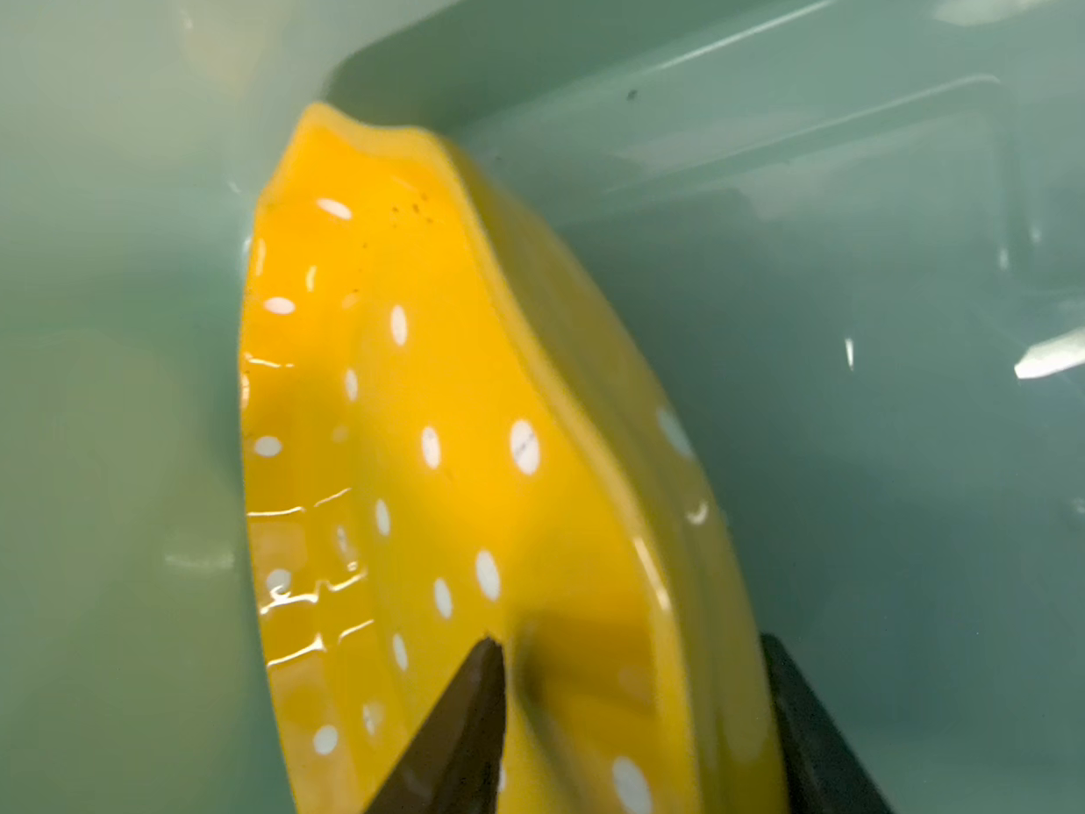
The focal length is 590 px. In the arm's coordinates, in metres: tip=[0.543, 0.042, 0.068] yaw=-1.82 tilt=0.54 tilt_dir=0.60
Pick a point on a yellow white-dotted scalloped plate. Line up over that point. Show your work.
Yellow white-dotted scalloped plate: at (475, 482)
Spot straight below the gripper: (690, 544)
Gap right in the picture ≈ -0.026 m
Gap up in the picture ≈ 0.025 m
Picture right, in the arm's axes = (cos(yaw), sin(yaw)) = (cos(-1.82), sin(-1.82)) = (-0.247, -0.969)
Picture up, in the arm's axes = (-sin(yaw), cos(yaw)) = (0.969, -0.247)
Move = gap right · picture right + gap up · picture up = -0.026 · (-0.247, -0.969) + 0.025 · (0.969, -0.247) = (0.031, 0.019) m
Target = tip + move = (0.543, 0.042) + (0.031, 0.019) = (0.574, 0.061) m
Distance to move = √(0.031² + 0.019²) = 0.036 m
Lined up to begin with (within 0.02 m)? 0.036 ≥ 0.02, so no
